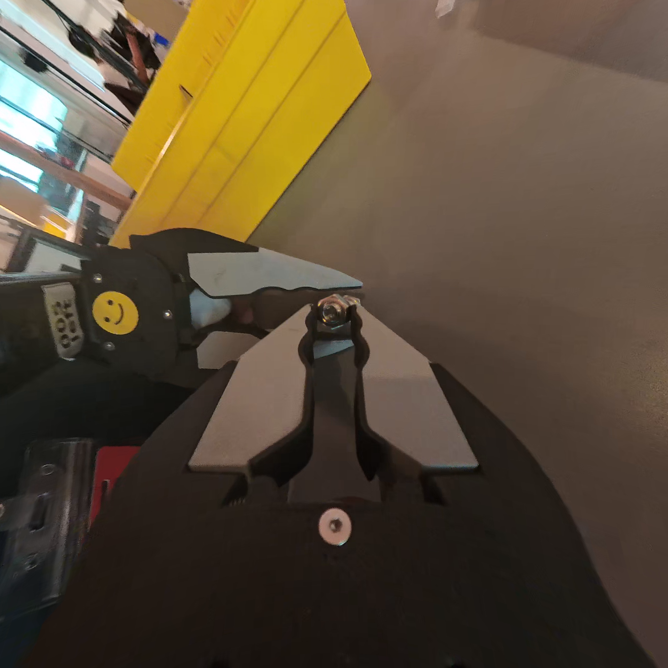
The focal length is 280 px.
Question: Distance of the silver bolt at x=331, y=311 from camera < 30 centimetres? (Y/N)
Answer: Y

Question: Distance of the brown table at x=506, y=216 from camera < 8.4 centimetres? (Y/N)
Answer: N

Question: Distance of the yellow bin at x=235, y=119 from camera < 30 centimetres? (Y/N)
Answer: Y

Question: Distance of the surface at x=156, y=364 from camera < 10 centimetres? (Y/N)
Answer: N

